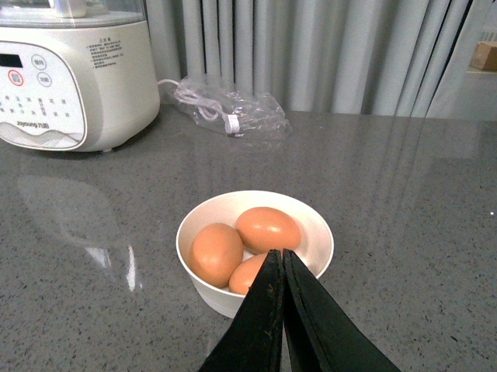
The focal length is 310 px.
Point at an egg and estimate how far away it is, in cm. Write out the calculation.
Location: (216, 252)
Edges: (194, 239), (237, 266)
Size in pixels = √((237 − 194)² + (266 − 239)²) = 51 px
Physical size ≈ 3.9 cm
Depth = focal length × physical size ÷ size in pixels = 310 × 3.9 ÷ 51 = 23.7 cm
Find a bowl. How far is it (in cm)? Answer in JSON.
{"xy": [223, 208], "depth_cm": 27.4}
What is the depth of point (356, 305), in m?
0.236
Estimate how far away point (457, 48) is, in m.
0.541
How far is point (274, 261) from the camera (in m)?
0.091
